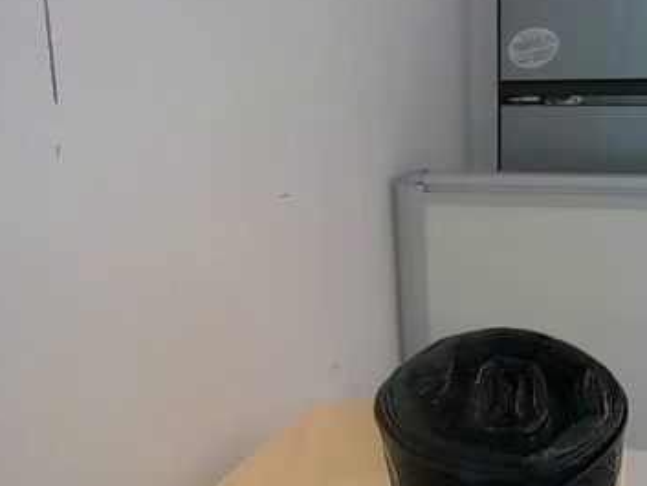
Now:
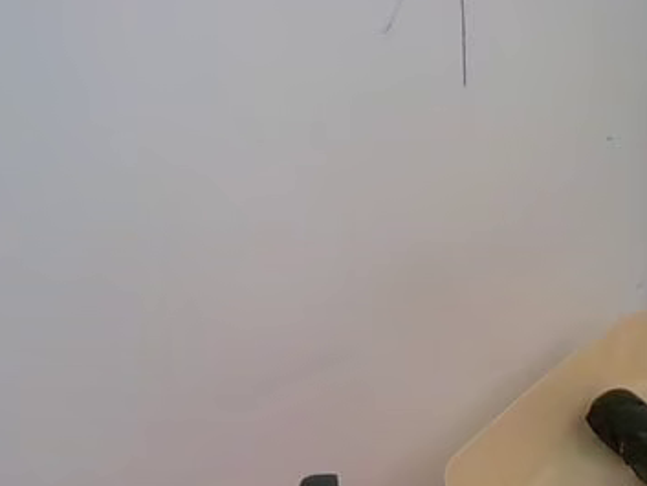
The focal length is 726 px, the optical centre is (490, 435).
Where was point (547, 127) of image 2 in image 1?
[195, 172]
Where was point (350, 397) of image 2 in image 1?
out of view
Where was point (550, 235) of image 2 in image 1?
[209, 309]
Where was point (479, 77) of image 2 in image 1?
[80, 92]
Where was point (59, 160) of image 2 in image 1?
out of view
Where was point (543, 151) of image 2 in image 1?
[192, 202]
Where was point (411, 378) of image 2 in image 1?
out of view
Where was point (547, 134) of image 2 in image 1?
[196, 181]
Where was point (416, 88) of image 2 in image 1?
out of view
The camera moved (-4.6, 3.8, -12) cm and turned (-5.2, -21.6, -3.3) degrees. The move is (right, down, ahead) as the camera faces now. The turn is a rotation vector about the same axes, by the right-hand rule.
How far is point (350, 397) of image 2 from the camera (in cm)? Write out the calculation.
In image 1: out of view, so can't triangulate
Depth by eye ≈ 49.7 cm
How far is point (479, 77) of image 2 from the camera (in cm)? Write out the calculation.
In image 1: (80, 92)
Lens distortion: too large to triangulate
Depth by eye ≈ 53.2 cm
